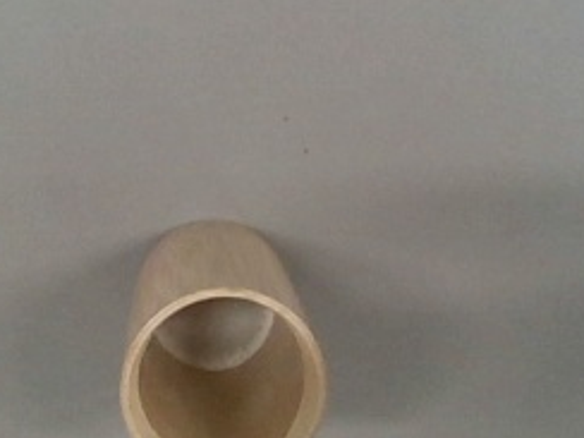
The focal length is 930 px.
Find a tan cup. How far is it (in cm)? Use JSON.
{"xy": [221, 365], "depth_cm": 47.2}
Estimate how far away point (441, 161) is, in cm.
47.5
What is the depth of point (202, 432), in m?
0.40
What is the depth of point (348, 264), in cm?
48.3
